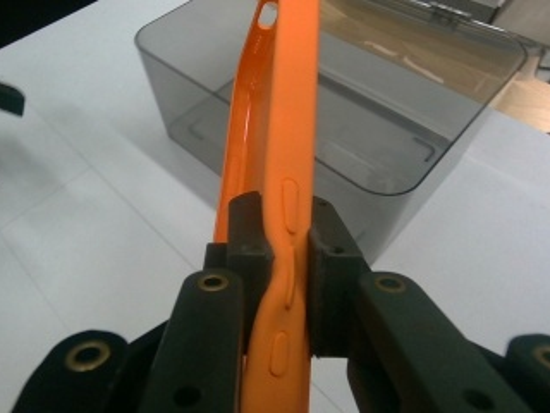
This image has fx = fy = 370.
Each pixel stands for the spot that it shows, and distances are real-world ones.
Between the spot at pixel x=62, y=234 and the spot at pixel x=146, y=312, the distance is 10 centimeters.
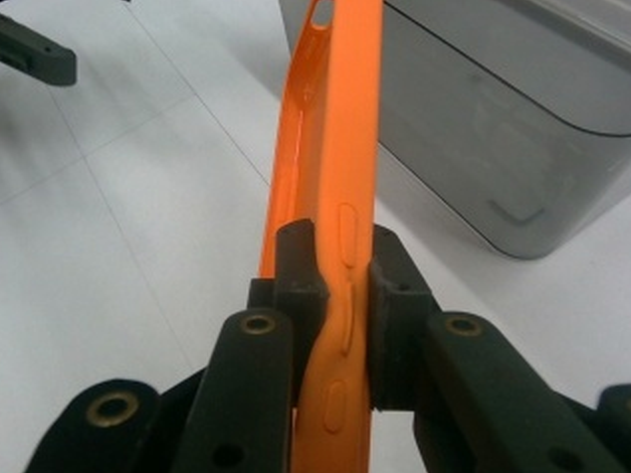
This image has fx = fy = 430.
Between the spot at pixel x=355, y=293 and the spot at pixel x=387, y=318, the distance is 1 centimeter.
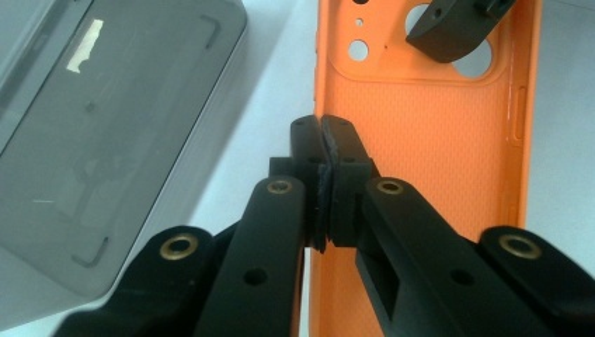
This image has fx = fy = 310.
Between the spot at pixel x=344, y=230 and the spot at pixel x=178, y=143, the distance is 16 centimeters.
